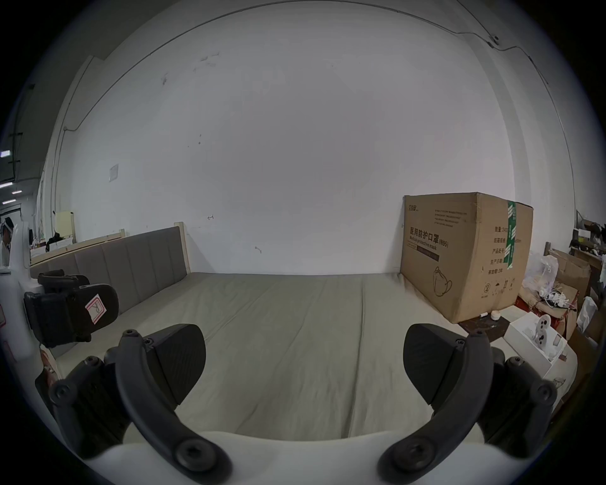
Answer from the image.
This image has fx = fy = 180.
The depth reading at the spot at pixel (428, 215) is 73.6 cm.
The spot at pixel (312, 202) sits 104.6 cm from the camera.
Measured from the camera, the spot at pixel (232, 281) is 103.6 cm away.
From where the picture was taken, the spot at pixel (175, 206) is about 111.9 cm away.
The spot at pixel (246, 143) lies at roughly 99.5 cm from the camera.
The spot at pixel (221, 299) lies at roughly 80.5 cm from the camera.
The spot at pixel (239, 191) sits 106.5 cm from the camera.
